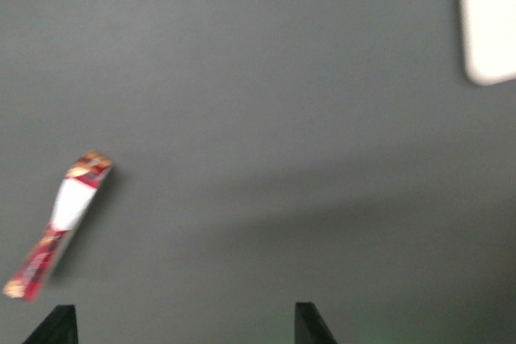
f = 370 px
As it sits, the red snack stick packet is 3.4in tall.
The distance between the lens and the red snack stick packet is 20.1in.
